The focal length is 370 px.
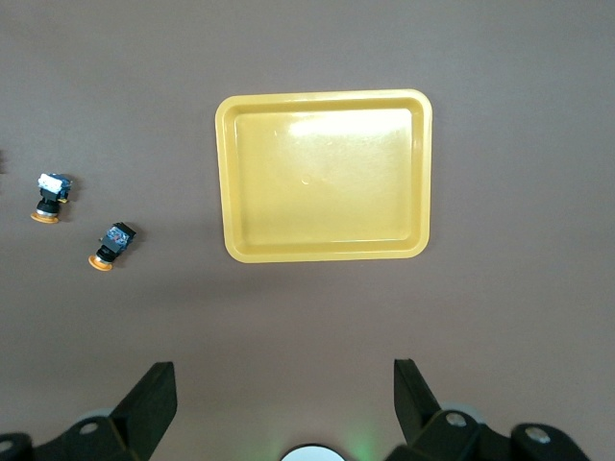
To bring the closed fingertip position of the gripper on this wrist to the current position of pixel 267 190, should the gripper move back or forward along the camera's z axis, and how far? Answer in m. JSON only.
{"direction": "forward", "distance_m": 0.454}

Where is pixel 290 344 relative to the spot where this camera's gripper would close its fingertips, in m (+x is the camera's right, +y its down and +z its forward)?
(-0.024, 0.143, 0.506)

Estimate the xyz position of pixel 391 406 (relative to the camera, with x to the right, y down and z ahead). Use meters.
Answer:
(0.153, 0.326, 0.690)

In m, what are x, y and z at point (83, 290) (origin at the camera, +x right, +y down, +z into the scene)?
(-0.405, 0.105, 0.660)

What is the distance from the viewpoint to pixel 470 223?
2.033ft

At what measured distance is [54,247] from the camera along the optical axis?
64.6 centimetres

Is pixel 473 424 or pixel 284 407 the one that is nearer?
pixel 473 424

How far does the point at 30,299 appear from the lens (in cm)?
66.5

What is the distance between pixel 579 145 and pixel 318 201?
42.9 centimetres

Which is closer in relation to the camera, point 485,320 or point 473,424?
point 473,424

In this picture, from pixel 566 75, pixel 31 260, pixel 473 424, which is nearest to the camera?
pixel 473 424

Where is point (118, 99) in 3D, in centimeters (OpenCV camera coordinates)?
(-30.8, -21.4, 59.5)

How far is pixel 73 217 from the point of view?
0.635 meters

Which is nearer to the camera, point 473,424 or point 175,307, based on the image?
point 473,424

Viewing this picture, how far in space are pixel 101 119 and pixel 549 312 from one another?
32.59 inches

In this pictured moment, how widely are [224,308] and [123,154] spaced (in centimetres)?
31.2

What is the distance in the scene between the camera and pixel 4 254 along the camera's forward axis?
0.650m

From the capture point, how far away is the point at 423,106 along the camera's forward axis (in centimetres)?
56.1

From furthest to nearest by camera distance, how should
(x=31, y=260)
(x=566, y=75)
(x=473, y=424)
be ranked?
(x=31, y=260) > (x=566, y=75) > (x=473, y=424)

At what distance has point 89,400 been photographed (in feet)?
2.303

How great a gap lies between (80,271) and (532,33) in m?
0.839

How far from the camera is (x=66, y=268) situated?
0.653 m

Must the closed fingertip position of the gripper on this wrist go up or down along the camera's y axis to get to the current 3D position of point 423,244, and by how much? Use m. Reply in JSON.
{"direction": "up", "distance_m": 0.040}

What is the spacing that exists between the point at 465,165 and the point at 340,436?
54.4cm

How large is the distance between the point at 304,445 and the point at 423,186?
0.532 m

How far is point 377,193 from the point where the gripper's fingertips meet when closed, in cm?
48.3

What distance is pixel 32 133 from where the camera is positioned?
608mm
